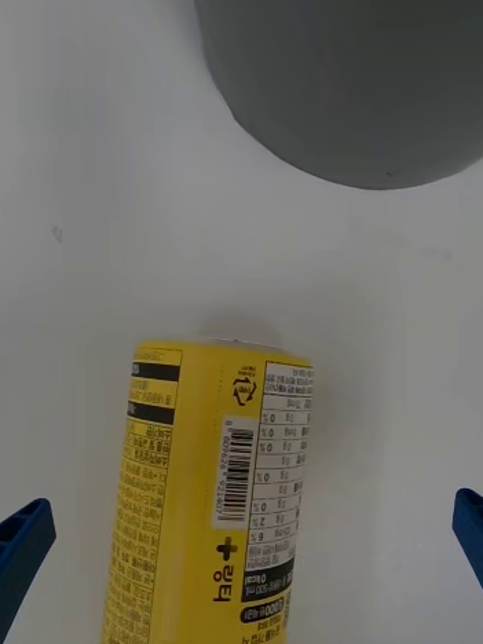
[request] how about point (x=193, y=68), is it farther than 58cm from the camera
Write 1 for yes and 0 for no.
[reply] 0
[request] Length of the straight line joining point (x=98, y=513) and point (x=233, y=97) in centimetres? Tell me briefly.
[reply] ~17.9cm
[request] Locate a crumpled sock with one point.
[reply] I can't see the crumpled sock here.
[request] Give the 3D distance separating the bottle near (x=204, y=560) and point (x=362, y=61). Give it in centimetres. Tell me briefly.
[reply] About 14.8cm.
